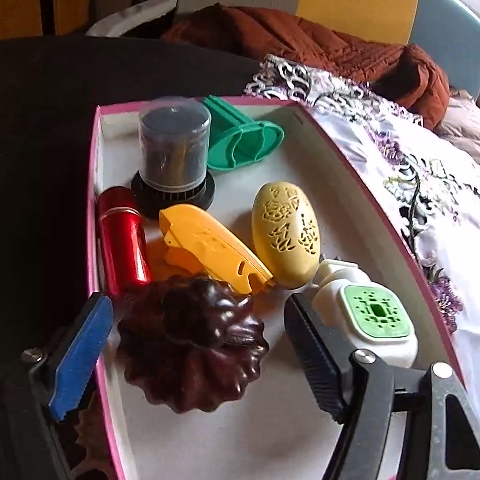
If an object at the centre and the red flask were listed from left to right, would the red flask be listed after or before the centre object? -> before
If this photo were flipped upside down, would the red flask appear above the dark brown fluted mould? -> no
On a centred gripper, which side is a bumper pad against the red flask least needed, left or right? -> right
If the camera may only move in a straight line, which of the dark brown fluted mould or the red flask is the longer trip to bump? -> the red flask
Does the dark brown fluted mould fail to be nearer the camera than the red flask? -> no
